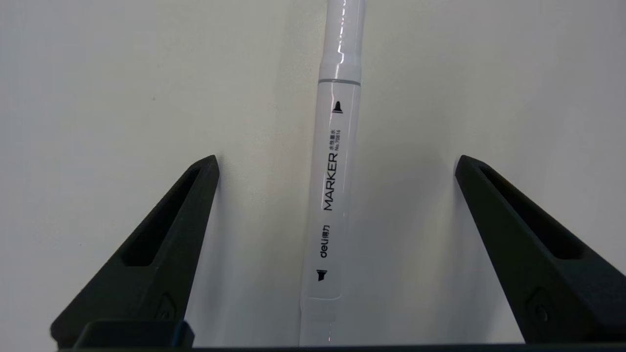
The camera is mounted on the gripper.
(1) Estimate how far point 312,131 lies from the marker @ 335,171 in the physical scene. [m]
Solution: It comes to 0.024 meters.
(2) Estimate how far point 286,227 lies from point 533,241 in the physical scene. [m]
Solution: It comes to 0.087 meters.
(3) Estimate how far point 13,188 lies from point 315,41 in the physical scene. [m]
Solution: It comes to 0.143 meters.
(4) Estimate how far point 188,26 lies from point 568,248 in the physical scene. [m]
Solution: It comes to 0.149 meters.
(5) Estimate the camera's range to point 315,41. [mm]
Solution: Estimated at 127 millimeters.
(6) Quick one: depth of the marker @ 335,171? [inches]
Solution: Estimated at 4.5 inches.
